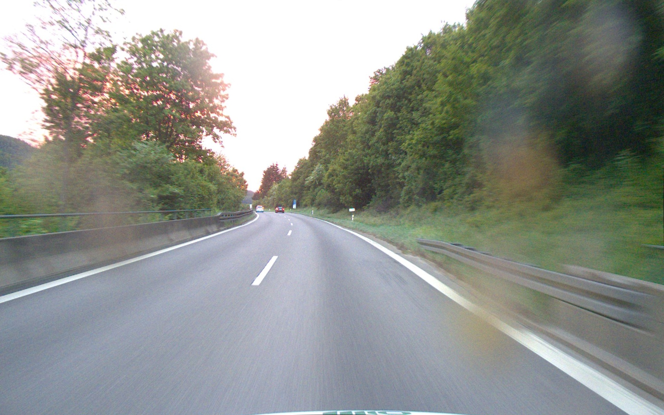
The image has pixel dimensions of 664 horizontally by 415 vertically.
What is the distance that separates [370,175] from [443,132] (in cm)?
3370

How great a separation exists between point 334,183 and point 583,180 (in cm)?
4920

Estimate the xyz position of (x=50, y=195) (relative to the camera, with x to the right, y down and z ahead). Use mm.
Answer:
(-19112, -520, 37181)

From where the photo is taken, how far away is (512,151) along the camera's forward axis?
91.6 feet

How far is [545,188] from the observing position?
900 inches

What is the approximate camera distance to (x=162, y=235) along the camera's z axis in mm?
19839

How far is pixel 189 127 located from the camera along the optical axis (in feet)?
146

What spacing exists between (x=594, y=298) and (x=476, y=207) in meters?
22.2

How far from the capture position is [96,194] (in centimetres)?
3414

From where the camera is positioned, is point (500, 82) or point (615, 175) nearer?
point (615, 175)

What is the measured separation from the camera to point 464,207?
97.4ft

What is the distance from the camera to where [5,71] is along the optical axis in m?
29.3

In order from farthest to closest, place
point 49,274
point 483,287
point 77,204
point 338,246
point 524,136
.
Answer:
point 77,204 → point 524,136 → point 338,246 → point 49,274 → point 483,287

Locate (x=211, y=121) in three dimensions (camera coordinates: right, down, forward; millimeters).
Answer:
(-9678, -6092, 43032)

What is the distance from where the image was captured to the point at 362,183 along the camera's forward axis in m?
71.1

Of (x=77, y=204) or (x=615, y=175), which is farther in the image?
(x=77, y=204)

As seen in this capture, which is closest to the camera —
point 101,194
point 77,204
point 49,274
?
point 49,274

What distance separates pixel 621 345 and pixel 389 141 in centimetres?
4912

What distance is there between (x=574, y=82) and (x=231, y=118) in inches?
1050

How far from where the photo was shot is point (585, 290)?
21.5 feet

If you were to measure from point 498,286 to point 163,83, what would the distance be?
36.3 meters

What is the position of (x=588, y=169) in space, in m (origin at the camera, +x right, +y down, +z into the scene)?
(11.04, -1.43, 24.55)

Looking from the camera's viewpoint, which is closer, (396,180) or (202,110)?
(202,110)
